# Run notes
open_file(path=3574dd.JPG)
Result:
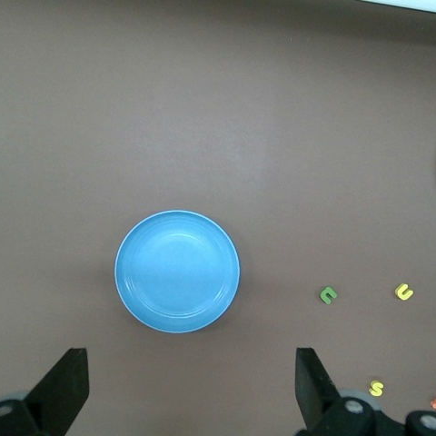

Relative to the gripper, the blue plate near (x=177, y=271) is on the left.
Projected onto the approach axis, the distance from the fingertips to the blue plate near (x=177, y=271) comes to 41cm.
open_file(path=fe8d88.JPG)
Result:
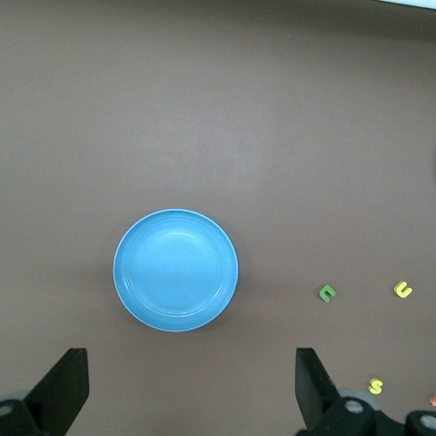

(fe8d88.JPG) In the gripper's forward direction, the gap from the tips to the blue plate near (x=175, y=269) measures 41cm.
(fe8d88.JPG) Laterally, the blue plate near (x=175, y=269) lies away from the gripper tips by 6cm to the left.
